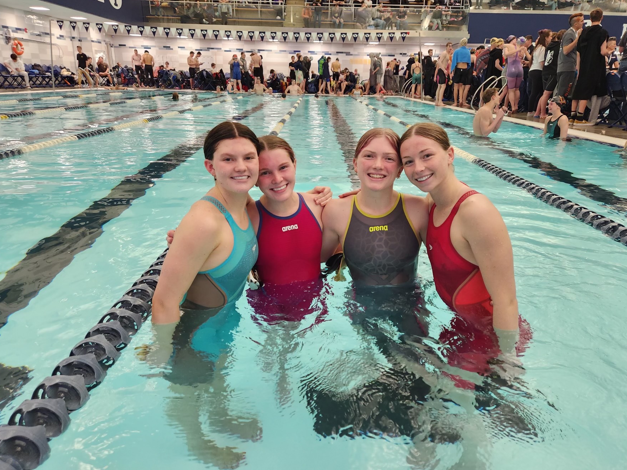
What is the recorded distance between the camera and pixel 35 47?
21042 mm

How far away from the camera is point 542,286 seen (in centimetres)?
281

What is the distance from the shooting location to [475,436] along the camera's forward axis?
1.53 meters

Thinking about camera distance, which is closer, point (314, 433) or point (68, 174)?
point (314, 433)

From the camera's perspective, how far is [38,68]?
19824 millimetres

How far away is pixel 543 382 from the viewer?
6.10 ft

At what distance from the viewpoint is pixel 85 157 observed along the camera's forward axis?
20.6 ft

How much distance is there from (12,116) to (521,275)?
1069cm

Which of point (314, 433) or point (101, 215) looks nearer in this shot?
point (314, 433)

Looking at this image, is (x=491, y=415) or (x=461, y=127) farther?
(x=461, y=127)

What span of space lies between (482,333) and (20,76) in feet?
70.0

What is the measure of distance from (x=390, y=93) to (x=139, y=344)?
23952 millimetres

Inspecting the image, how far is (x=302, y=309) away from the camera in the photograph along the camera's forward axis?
235 centimetres

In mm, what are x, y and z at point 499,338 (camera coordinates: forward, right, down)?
(1937, 794, 441)

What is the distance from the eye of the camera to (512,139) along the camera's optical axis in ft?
27.0

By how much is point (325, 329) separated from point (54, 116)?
34.9 feet

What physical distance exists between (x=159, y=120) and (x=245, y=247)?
9.47 metres

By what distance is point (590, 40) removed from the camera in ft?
26.6

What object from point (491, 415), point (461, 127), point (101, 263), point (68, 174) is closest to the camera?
point (491, 415)

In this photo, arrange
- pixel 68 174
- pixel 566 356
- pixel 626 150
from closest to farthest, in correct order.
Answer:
1. pixel 566 356
2. pixel 68 174
3. pixel 626 150

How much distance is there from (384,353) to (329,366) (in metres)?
0.25

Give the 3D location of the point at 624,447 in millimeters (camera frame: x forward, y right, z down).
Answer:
(1536, 1062, 725)

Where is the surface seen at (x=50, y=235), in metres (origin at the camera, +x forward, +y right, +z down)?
(3.57, -2.00, 0.00)
